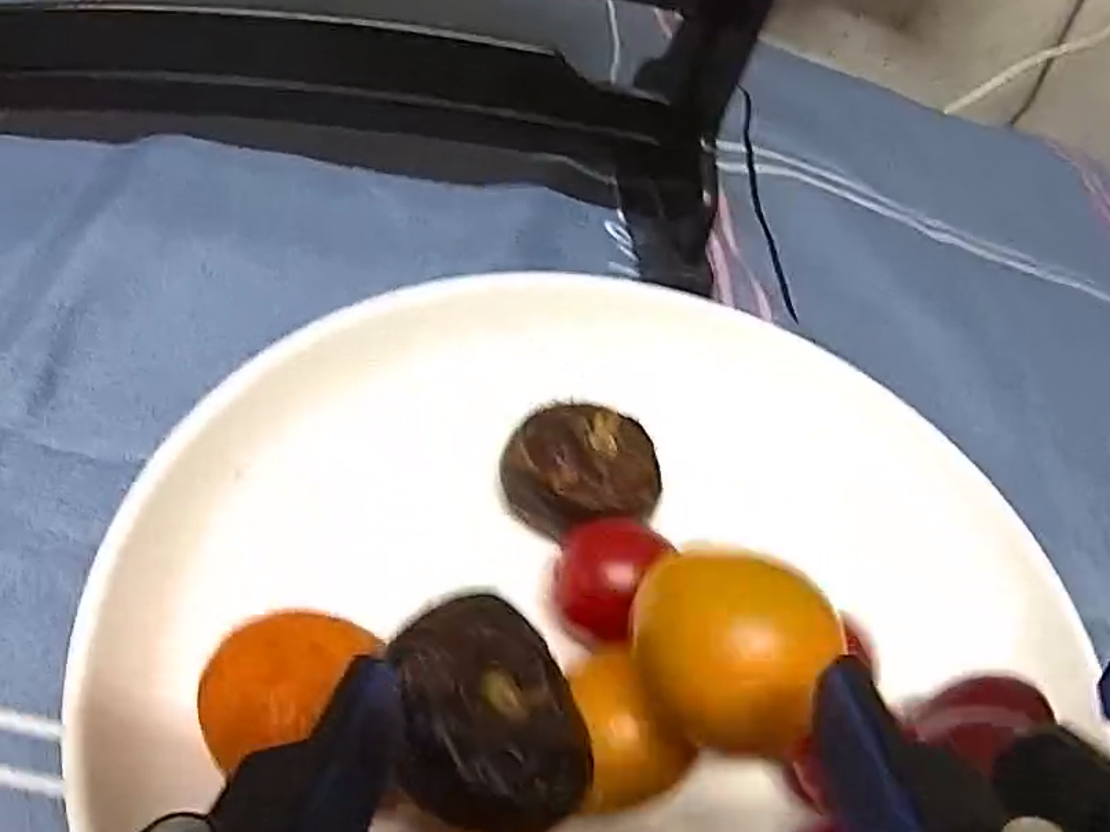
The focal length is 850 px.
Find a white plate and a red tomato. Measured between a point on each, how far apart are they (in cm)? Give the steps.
White plate: at (329, 480), depth ≈ 20.5 cm
Red tomato: at (605, 559), depth ≈ 19.1 cm
Gap across the image ≈ 7.1 cm
Depth gap = 20.5 - 19.1 = 1.4 cm
Distance = sqrt(gap across the image^2 + depth gap^2) = sqrt(7.1^2 + 1.4^2) = 7.2 cm
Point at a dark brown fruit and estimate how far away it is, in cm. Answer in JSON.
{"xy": [497, 752], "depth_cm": 13.2}
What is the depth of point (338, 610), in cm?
19.0
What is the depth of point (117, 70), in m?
0.248
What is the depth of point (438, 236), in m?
0.297
